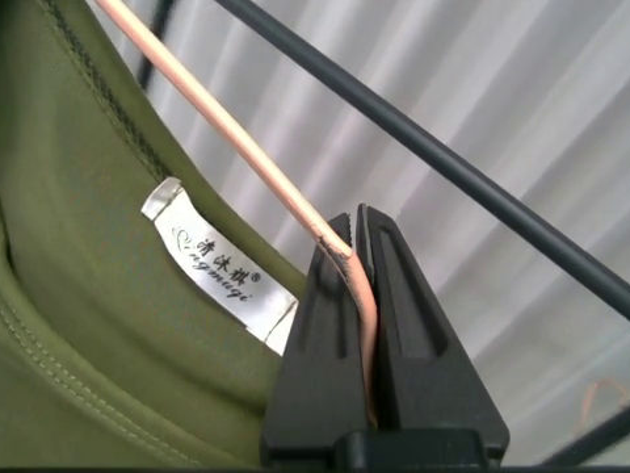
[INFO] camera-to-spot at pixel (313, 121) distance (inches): 45
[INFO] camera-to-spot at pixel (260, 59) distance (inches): 47
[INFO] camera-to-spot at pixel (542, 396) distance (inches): 40
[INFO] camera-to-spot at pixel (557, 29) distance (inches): 32
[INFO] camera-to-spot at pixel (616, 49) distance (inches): 31
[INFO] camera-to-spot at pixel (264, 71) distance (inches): 47
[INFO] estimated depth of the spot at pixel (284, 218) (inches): 49
